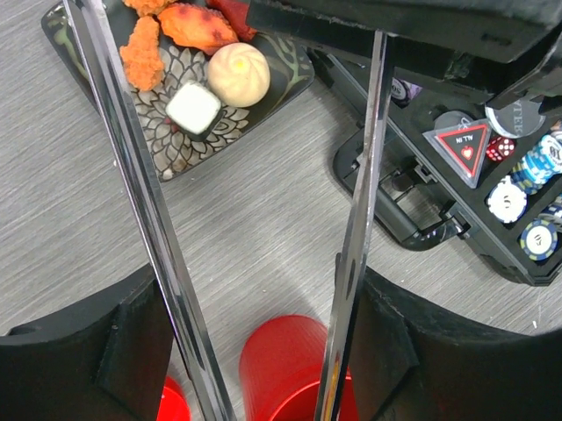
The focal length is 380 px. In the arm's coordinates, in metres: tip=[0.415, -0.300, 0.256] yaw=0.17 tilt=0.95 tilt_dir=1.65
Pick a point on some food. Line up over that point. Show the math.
Food: pixel (237, 66)
Where the gripper would land: (232, 247)
Offset right in the picture ≈ 0.001 m
Offset up in the picture ≈ 0.164 m
Picture right, in the arm's axes = (cos(yaw), sin(yaw)) = (cos(0.17), sin(0.17)) = (0.986, 0.169)
Picture up, in the arm's axes = (-sin(yaw), cos(yaw)) = (-0.169, 0.986)
Move = offset right × picture right + offset up × picture up = 0.001 × (0.986, 0.169) + 0.164 × (-0.169, 0.986) = (-0.027, 0.162) m
New position = tip + move = (0.415, -0.300) + (-0.027, 0.162) = (0.388, -0.138) m
Distance to move = √((-0.027)² + 0.162²) = 0.164 m
Lined up before moving (within 0.02 m)? 0.164 ≥ 0.02, so no
